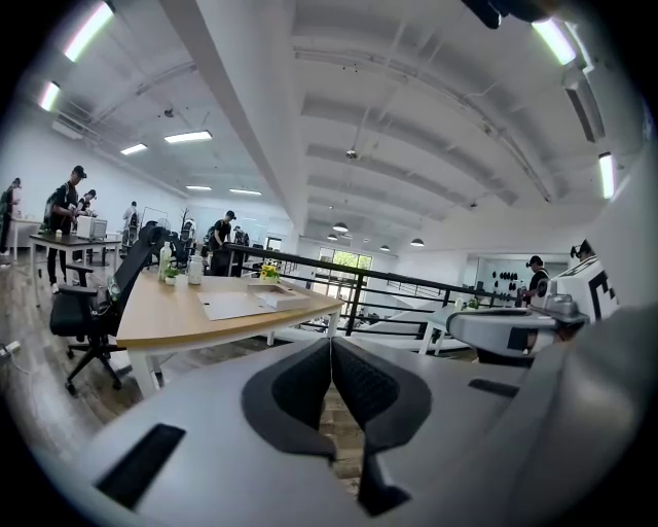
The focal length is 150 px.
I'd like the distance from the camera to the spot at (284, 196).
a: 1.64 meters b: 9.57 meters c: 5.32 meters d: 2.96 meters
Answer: d: 2.96 meters
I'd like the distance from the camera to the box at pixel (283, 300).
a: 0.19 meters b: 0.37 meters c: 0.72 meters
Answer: c: 0.72 meters
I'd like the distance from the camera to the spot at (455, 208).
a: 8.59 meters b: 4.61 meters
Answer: b: 4.61 meters
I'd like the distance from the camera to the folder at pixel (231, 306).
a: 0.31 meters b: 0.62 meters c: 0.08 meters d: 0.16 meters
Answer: b: 0.62 meters
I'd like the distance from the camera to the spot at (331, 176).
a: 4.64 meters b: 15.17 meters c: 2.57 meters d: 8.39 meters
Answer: a: 4.64 meters
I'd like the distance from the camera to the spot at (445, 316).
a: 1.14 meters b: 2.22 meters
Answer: a: 1.14 meters
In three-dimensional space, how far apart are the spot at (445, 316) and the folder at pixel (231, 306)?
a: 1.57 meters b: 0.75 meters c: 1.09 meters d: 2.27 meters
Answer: a: 1.57 meters
